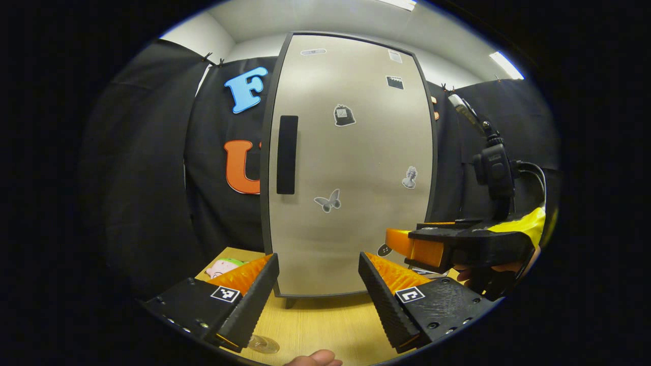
Weighing the black vertical handle at (287, 154) against the pink toy at (224, 266) for camera distance, the nearer is the black vertical handle.
The additional distance from the camera to the spot at (244, 73), beyond the spot at (409, 141), is 339 mm.
The depth of the grey cabinet door at (351, 168) is 297 mm.
The segment joining the black vertical handle at (287, 154) and the pink toy at (224, 266) has a length of 521 mm.
Relative to the camera, the spot at (393, 294) sits at a depth of 71 mm.
